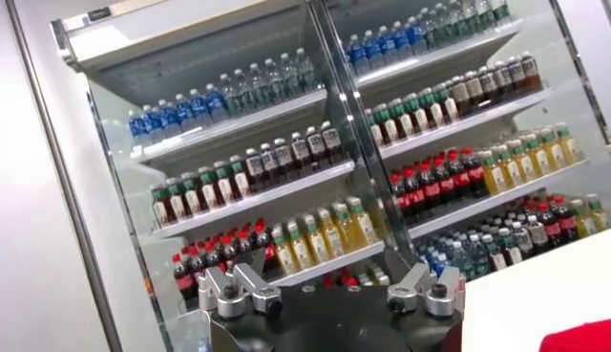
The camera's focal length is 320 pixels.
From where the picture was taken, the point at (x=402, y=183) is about 1.37 m away.
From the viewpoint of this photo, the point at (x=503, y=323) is 0.40 m away.
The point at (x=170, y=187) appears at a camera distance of 1.36 m.
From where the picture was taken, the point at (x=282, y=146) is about 1.37 m away.
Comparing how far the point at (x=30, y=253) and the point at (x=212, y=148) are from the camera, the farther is the point at (x=30, y=253).
